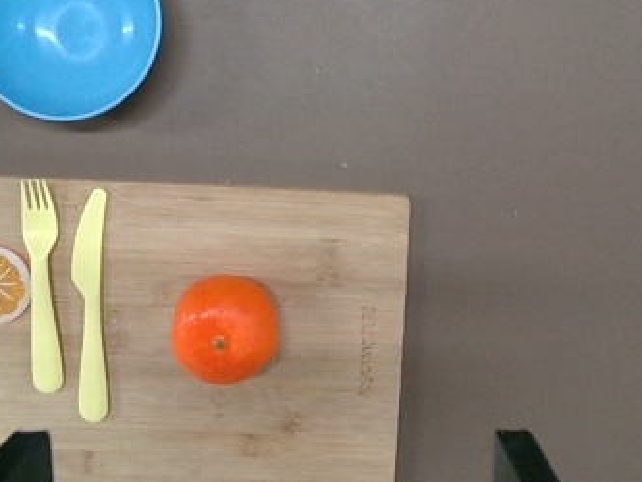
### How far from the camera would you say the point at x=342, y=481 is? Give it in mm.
The point at x=342, y=481 lies at roughly 587 mm from the camera.

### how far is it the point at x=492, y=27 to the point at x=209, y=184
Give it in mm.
Straight-line distance, the point at x=492, y=27 to the point at x=209, y=184: 242 mm.

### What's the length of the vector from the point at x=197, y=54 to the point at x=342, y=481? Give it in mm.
distance from the point at x=197, y=54 to the point at x=342, y=481 is roughly 339 mm

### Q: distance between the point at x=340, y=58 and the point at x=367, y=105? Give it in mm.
The distance separating the point at x=340, y=58 and the point at x=367, y=105 is roughly 40 mm.

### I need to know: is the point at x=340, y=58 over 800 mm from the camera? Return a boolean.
False

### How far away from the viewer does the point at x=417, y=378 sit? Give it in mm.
The picture puts the point at x=417, y=378 at a depth of 587 mm.

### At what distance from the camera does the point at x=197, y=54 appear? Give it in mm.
The camera is separated from the point at x=197, y=54 by 545 mm.

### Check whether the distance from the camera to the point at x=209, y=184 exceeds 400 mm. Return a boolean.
True

